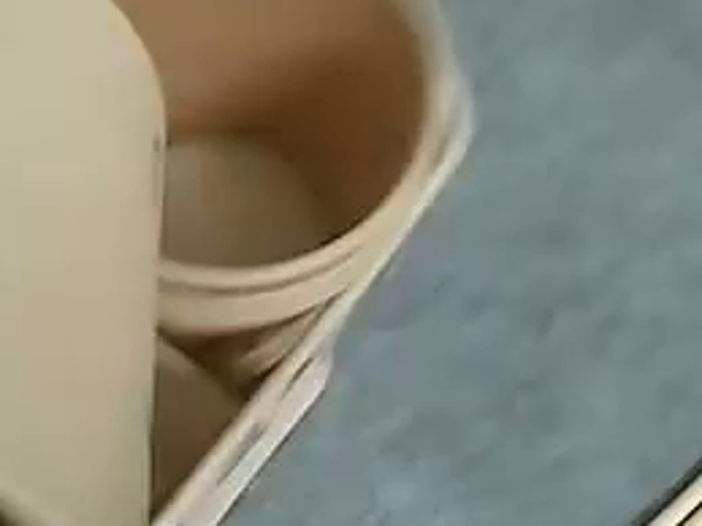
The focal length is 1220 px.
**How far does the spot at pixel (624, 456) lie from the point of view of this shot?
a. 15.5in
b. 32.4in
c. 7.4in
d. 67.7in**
a.

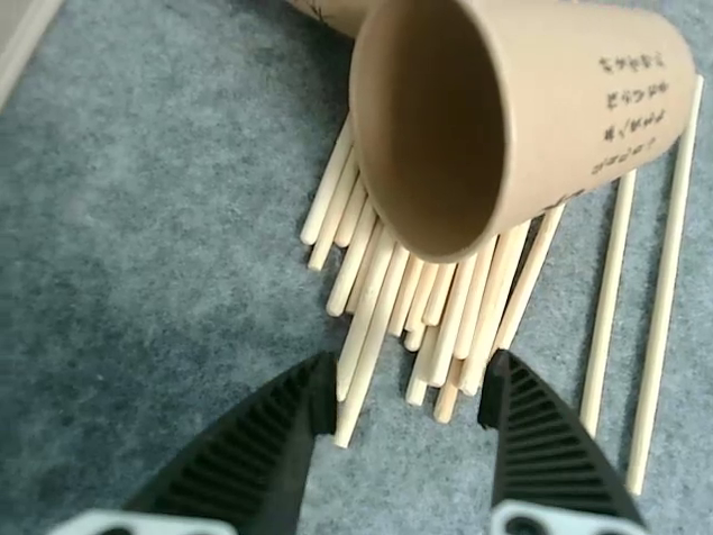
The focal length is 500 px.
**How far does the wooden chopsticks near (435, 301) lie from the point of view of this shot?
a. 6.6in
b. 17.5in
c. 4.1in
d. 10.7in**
a.

